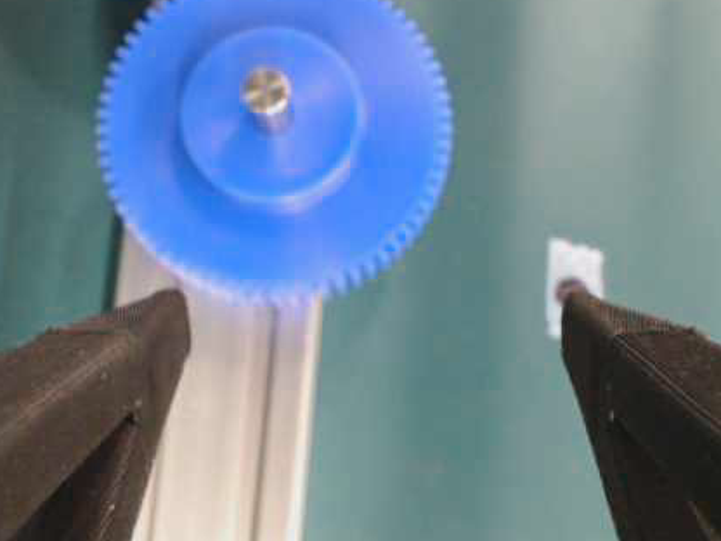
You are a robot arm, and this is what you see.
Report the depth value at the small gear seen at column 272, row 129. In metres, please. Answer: Estimated at 0.292 m.
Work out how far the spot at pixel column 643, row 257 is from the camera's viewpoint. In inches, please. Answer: The camera is 14.2 in from the spot at pixel column 643, row 257.
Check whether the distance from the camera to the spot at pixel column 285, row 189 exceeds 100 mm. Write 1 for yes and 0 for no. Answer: 1
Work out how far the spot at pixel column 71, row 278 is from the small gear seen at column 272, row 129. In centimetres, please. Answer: Around 9.8 cm, point to point.
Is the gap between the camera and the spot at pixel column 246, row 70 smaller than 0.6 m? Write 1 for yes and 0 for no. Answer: 1
